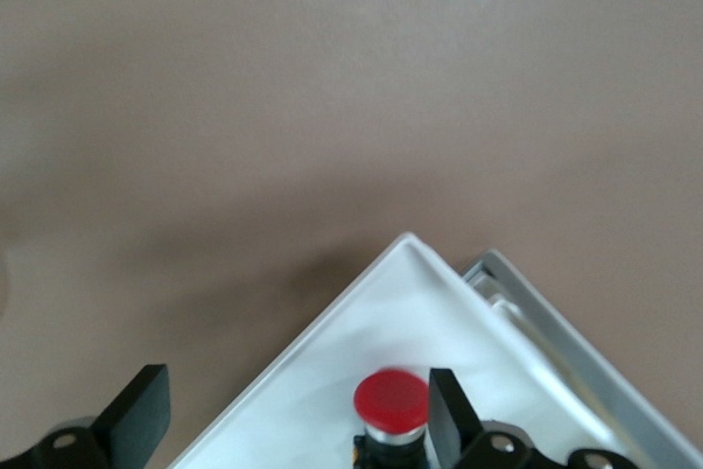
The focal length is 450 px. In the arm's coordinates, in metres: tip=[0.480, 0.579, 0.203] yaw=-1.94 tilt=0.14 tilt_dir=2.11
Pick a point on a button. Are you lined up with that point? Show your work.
Button: at (392, 417)
Spot straight below the gripper: (338, 232)
Gap right in the picture ≈ 0.037 m
Gap up in the picture ≈ -0.057 m
Picture right, in the arm's axes = (cos(yaw), sin(yaw)) = (cos(-1.94), sin(-1.94)) = (-0.361, -0.933)
Picture up, in the arm's axes = (-sin(yaw), cos(yaw)) = (0.933, -0.361)
Move = gap right · picture right + gap up · picture up = 0.037 · (-0.361, -0.933) + (-0.057) · (0.933, -0.361) = (-0.067, -0.014) m
Target = tip + move = (0.480, 0.579) + (-0.067, -0.014) = (0.413, 0.565) m
Length of the move = √((-0.067)² + (-0.014)²) = 0.068 m
Lined up (within 0.02 m)? 0.068 ≥ 0.02, so no
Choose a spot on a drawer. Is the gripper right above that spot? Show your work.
Drawer: at (308, 401)
Spot straight below the gripper: (338, 232)
Gap right in the picture ≈ -0.010 m
Gap up in the picture ≈ -0.070 m
Picture right, in the arm's axes = (cos(yaw), sin(yaw)) = (cos(-1.94), sin(-1.94)) = (-0.361, -0.933)
Picture up, in the arm's axes = (-sin(yaw), cos(yaw)) = (0.933, -0.361)
Move = gap right · picture right + gap up · picture up = -0.010 · (-0.361, -0.933) + (-0.070) · (0.933, -0.361) = (-0.062, 0.035) m
Target = tip + move = (0.480, 0.579) + (-0.062, 0.035) = (0.418, 0.614) m
Length of the move = √((-0.062)² + 0.035²) = 0.071 m
Lined up (within 0.02 m)? 0.071 ≥ 0.02, so no
